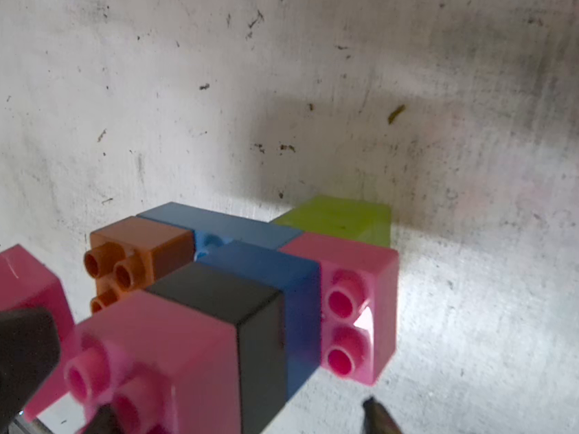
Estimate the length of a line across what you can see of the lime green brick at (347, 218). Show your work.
Actual span ~ 3.6 cm
Edge pixels: (295, 208), (389, 227)
Apparent span = sqrt((389 - 295)**2 + (227 - 208)**2) = 96 px
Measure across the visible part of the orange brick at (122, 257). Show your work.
Actual span ~ 3.7 cm
Edge pixels: (89, 274), (181, 228)
Apparent span = sqrt((181 - 89)**2 + (274 - 228)**2) = 103 px
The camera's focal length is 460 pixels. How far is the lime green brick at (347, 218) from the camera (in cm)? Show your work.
Depth = focal length * actual span / apparent span = 460 * 3.6 / 96 = 17.2 cm
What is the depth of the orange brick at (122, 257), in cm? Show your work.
Depth = focal length * actual span / apparent span = 460 * 3.7 / 103 = 16.5 cm
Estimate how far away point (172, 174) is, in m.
0.233
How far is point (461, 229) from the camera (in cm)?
16.0
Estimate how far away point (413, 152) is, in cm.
16.4
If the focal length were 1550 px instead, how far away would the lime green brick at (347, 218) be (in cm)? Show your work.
Depth = focal length * actual span / apparent span = 1550 * 3.6 / 96 = 58.1 cm
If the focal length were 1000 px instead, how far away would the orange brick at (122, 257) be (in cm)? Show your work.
Depth = focal length * actual span / apparent span = 1000 * 3.7 / 103 = 35.9 cm
